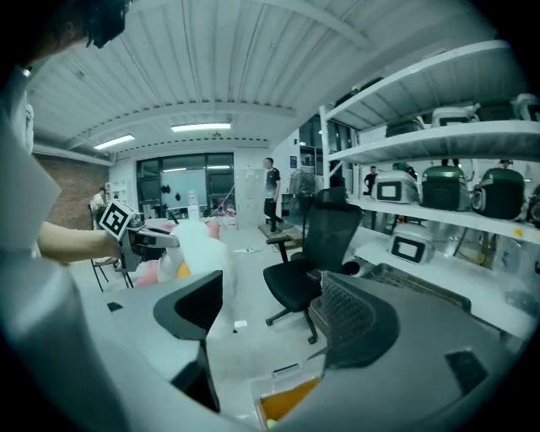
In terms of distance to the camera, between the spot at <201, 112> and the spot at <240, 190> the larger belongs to the spot at <240, 190>.
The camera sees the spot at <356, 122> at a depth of 1.0 m.
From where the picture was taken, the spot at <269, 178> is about 2.7 m away.
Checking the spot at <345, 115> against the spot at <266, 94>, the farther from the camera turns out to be the spot at <266, 94>.
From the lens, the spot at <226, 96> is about 1.6 m away.
